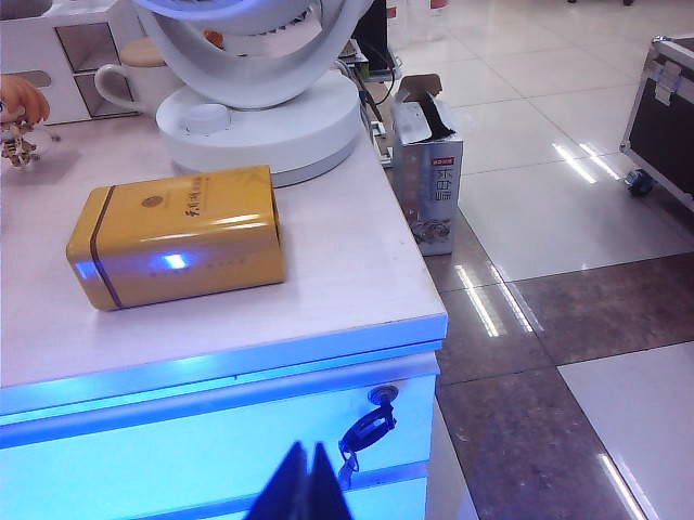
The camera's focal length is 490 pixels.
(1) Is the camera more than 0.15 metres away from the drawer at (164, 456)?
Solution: yes
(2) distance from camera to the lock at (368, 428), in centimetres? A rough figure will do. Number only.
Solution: 36
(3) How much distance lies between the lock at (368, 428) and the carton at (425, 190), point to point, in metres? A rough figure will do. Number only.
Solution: 1.09
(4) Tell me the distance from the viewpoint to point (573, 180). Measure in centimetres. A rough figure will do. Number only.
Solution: 182
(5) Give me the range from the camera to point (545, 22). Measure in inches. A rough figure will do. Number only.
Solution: 129
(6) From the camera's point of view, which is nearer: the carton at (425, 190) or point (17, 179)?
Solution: point (17, 179)
